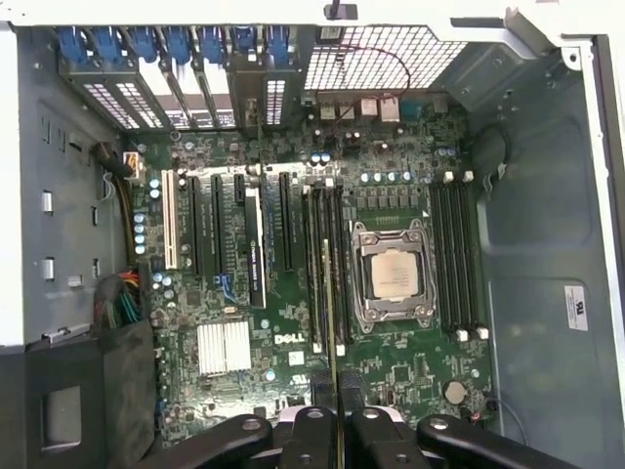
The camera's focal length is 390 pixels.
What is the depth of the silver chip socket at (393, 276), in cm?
35.9
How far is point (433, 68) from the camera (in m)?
0.31
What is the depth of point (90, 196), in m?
0.28
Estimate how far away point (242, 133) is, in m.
0.36
